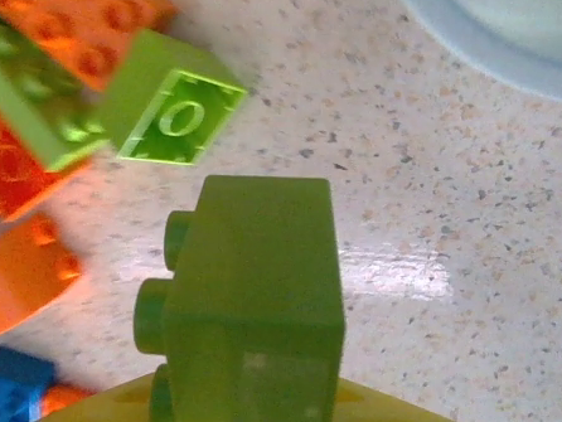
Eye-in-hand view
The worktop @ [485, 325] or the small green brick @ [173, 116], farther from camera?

The worktop

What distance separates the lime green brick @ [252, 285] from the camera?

Roughly 0.055 m

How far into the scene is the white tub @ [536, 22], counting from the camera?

Roughly 0.142 m

